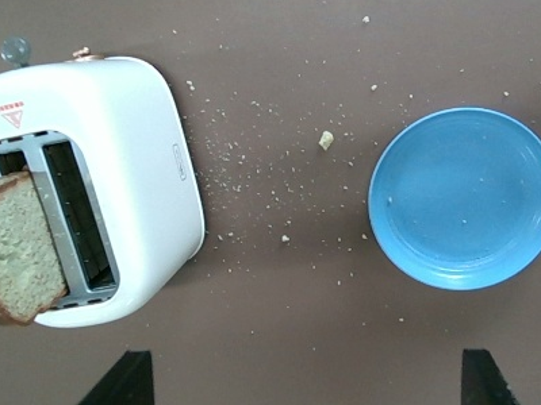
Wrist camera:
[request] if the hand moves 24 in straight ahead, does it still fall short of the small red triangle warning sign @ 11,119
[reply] No
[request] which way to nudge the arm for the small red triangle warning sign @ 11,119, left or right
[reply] Left, I think.
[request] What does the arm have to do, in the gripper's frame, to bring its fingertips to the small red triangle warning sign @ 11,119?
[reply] It's 9.8 in left, 2.9 in up and 9.8 in forward.
